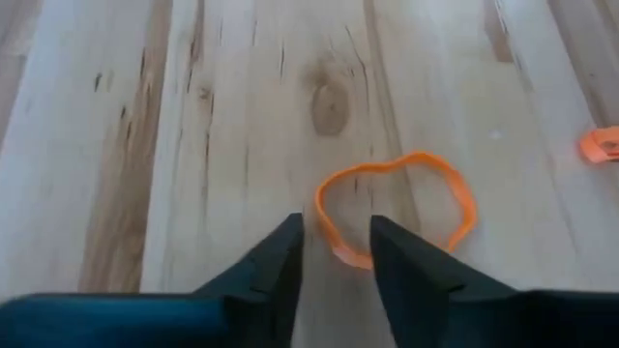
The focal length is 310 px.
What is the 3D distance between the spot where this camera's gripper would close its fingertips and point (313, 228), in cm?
1.0

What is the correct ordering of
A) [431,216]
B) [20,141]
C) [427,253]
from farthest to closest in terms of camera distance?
1. [431,216]
2. [20,141]
3. [427,253]

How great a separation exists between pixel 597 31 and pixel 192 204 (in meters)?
0.266

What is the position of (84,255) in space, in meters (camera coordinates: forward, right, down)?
(0.093, -0.068, 0.024)

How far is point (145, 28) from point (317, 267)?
0.370 ft

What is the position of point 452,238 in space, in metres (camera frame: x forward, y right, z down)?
(0.126, 0.057, 0.025)

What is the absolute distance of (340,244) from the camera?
114 millimetres

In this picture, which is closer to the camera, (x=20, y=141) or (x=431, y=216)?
(x=20, y=141)

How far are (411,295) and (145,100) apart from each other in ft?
0.354

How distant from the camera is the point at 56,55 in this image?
0.360ft

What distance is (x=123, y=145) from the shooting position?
10.6cm

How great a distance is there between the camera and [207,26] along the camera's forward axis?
129mm

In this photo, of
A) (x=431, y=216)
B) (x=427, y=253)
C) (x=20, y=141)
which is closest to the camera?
(x=427, y=253)

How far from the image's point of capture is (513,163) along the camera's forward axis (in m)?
0.147

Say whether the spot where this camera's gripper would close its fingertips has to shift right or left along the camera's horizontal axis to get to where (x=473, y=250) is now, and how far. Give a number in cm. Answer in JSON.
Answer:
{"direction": "right", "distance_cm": 5.6}

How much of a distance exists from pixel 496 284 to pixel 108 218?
4.22 inches

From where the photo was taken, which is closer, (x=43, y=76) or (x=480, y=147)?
(x=43, y=76)

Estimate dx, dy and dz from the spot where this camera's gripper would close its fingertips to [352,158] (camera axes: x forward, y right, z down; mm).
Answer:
(17, 6, -27)

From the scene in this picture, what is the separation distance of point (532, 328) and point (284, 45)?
129 mm

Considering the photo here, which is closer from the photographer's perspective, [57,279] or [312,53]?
[57,279]

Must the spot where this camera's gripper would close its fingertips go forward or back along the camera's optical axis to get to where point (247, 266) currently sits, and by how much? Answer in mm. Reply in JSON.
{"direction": "back", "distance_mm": 41}

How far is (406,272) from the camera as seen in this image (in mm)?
76

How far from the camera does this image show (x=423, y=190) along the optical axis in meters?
0.130

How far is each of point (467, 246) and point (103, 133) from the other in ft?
0.468

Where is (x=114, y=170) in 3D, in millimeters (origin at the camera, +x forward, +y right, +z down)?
(103, -65, -2)

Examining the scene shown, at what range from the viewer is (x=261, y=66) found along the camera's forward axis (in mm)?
130

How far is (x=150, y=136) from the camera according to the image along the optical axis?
109 mm
